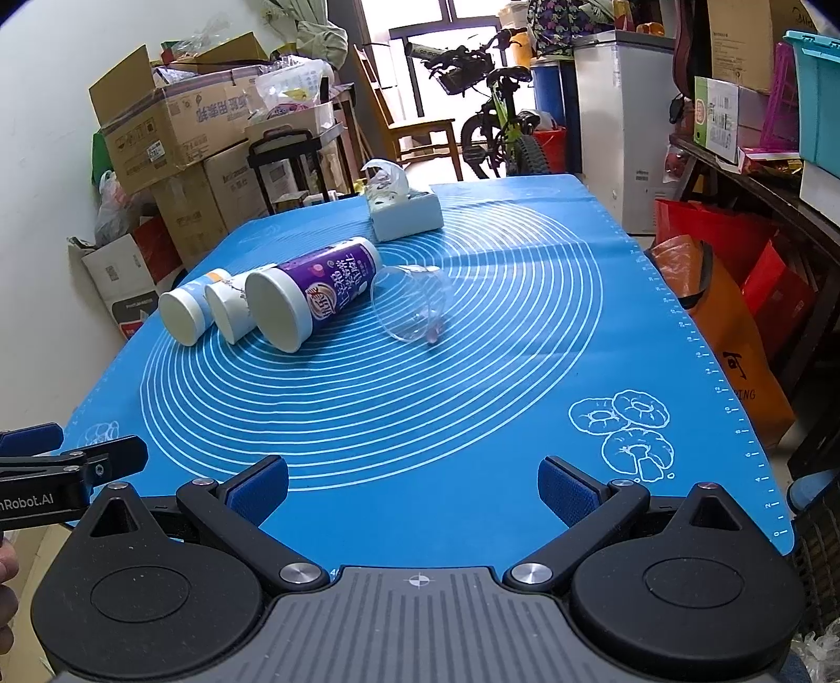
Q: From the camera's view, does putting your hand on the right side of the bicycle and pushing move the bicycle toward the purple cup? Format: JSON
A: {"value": "yes"}
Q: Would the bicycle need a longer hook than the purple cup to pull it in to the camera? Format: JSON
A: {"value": "yes"}
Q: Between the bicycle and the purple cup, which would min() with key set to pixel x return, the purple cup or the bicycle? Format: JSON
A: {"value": "the purple cup"}
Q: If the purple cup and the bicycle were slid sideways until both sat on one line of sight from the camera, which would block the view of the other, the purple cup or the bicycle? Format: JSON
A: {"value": "the purple cup"}
